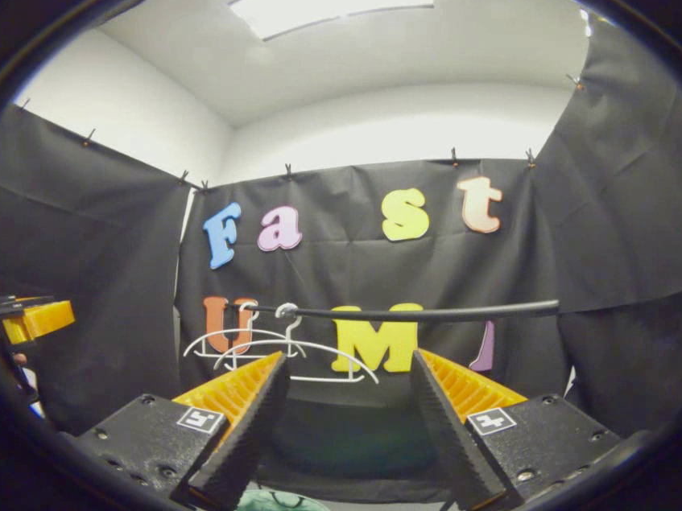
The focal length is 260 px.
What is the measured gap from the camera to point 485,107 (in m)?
1.52

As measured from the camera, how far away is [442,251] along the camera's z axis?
0.96 meters

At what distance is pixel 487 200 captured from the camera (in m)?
0.99

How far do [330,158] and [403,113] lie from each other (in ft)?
2.42

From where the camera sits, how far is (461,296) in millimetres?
889

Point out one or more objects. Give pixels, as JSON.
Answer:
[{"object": "rail", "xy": [422, 315]}]

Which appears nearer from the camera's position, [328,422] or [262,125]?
[328,422]

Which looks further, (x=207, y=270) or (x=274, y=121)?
(x=274, y=121)

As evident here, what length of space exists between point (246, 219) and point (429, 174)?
35.47 inches

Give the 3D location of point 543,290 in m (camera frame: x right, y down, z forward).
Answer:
(0.840, 0.166, 0.812)

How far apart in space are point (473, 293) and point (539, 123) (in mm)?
1849

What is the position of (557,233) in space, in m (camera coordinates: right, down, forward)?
(0.952, -0.108, 0.828)

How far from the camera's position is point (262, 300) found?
104.1 cm

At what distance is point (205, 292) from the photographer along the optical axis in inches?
43.43

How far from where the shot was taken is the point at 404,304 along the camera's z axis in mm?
919

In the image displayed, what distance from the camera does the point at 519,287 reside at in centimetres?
85.5

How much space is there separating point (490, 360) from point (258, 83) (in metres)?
2.58

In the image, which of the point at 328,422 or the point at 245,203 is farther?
the point at 245,203
